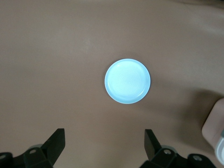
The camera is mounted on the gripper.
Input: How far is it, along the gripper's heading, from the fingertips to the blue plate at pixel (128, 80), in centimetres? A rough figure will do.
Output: 41 centimetres
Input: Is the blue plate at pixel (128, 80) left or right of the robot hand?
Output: right
